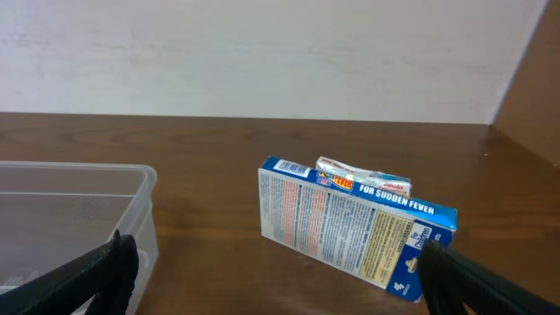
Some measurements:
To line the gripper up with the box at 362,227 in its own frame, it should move 73 millimetres right and 86 millimetres down.
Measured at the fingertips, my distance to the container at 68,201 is 371 millimetres.
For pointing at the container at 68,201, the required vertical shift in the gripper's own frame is down.
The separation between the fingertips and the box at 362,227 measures 169 millimetres.
